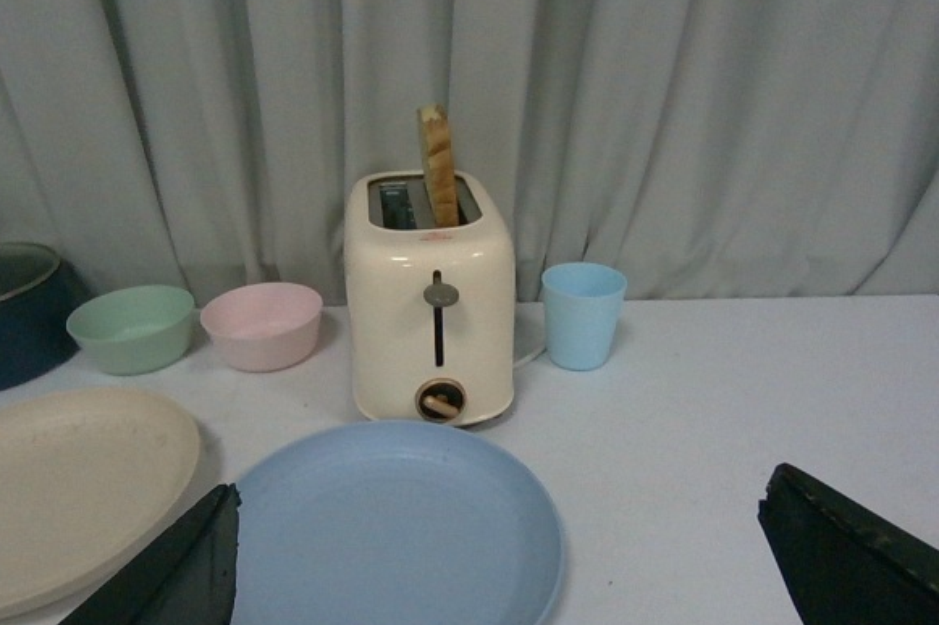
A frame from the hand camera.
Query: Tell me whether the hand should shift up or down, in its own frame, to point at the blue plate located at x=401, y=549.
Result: down
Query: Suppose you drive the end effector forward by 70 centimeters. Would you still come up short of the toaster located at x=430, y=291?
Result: no
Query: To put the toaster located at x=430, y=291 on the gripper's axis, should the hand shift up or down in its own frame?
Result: down
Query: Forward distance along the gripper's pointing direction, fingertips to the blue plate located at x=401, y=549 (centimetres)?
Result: 21.8 centimeters
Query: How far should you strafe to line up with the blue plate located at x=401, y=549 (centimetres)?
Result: left 2.3 centimeters
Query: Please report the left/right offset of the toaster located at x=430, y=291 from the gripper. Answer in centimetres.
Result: left 0.4 centimeters
